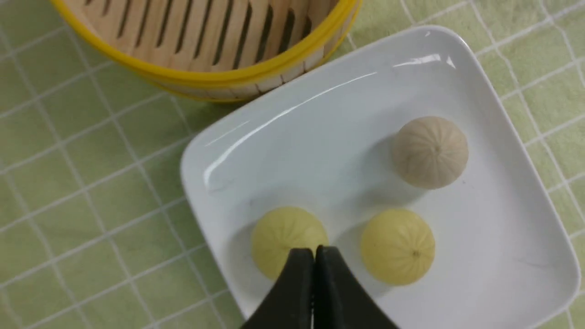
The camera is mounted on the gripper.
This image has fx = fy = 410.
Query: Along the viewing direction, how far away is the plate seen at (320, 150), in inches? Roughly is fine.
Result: 13 inches.
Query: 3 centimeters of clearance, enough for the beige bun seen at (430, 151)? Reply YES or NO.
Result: NO.
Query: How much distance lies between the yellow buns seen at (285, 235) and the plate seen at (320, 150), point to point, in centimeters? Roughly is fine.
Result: 7 centimeters.
